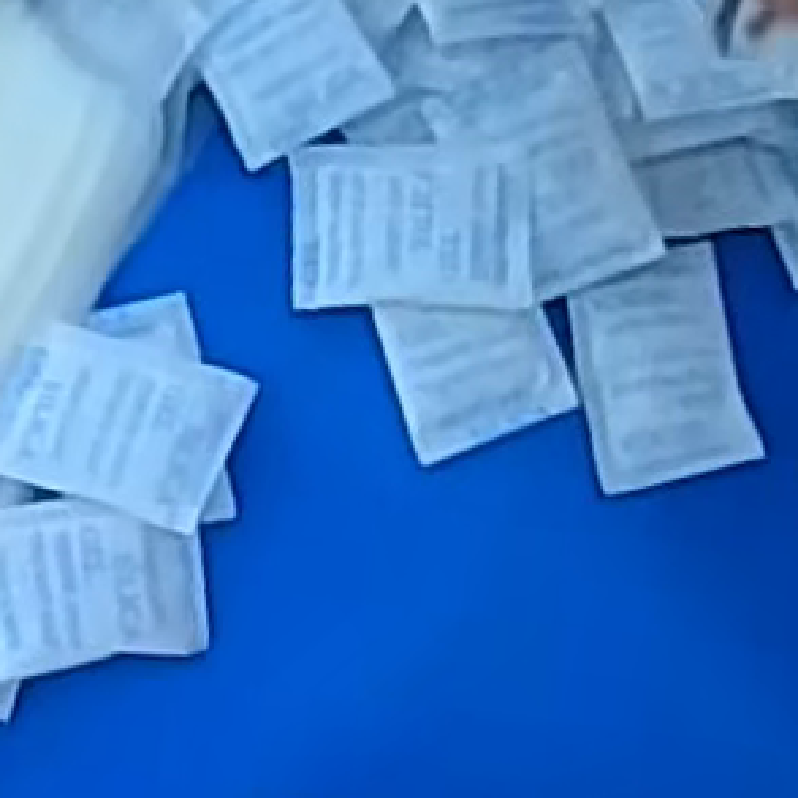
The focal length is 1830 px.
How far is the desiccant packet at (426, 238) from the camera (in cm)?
35.7
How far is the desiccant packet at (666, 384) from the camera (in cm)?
35.9
